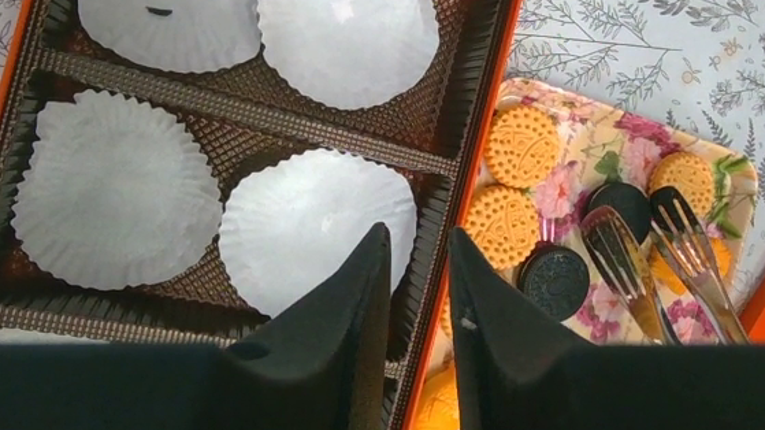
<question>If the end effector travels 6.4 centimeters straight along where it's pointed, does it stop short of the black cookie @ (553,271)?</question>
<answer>Yes.</answer>
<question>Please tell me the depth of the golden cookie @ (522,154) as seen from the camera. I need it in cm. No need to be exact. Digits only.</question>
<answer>34</answer>
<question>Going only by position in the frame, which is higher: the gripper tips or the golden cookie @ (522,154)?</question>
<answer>The golden cookie @ (522,154).</answer>
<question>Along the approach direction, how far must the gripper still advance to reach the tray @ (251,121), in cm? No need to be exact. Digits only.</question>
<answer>10</answer>
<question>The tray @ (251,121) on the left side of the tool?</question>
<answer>Yes.</answer>
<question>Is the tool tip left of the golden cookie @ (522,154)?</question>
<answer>Yes.</answer>
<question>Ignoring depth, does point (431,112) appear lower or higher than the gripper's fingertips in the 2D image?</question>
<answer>Higher.</answer>
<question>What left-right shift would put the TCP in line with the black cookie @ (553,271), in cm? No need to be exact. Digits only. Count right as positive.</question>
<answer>8</answer>
